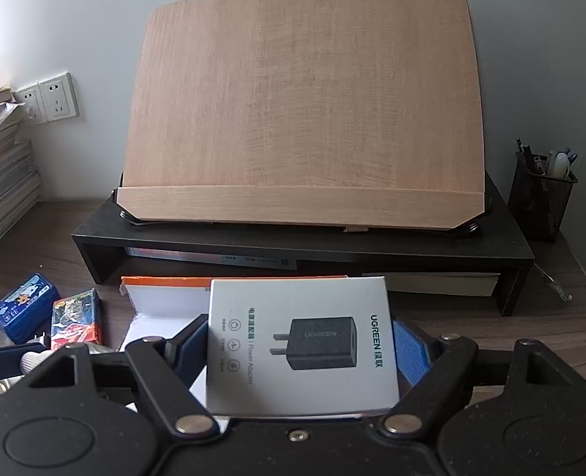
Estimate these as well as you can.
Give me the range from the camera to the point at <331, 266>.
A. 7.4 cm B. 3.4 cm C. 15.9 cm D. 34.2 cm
D. 34.2 cm

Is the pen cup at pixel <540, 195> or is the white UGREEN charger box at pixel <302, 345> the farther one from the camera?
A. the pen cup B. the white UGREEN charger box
A. the pen cup

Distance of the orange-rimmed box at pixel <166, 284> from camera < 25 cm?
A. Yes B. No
B. No

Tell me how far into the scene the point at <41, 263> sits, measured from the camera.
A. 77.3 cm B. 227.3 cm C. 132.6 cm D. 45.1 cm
D. 45.1 cm

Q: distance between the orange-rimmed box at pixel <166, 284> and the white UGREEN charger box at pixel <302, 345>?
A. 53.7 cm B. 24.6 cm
B. 24.6 cm

